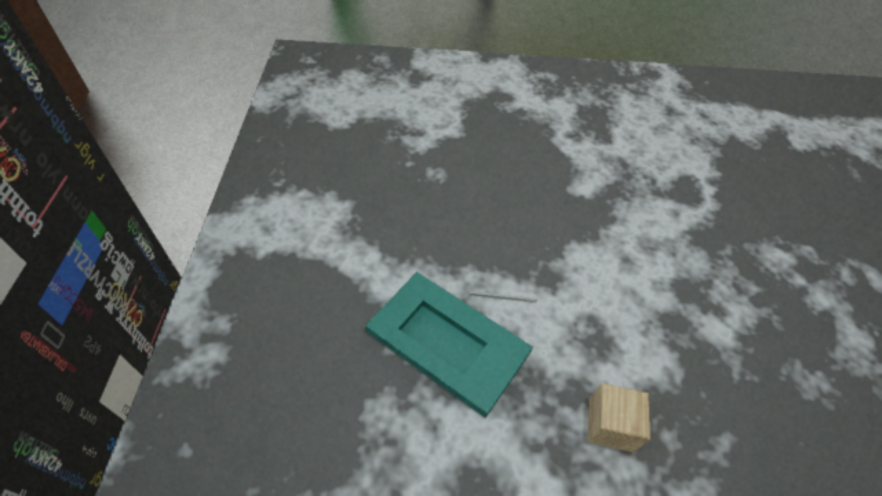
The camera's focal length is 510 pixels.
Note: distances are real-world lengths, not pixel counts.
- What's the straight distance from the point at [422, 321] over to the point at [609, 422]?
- 15 centimetres
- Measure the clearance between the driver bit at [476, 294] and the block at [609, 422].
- 8 centimetres
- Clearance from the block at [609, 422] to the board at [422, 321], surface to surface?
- 5 centimetres
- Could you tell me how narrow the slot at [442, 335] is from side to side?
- 3 centimetres
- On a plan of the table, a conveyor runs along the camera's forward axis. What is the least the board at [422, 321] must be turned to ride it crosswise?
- 36 degrees
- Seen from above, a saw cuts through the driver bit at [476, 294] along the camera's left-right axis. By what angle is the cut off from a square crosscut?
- 88 degrees
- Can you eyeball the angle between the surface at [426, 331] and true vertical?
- 90 degrees
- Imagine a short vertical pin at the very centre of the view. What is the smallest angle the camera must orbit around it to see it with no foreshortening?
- 53 degrees
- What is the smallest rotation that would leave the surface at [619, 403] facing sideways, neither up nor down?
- 90 degrees
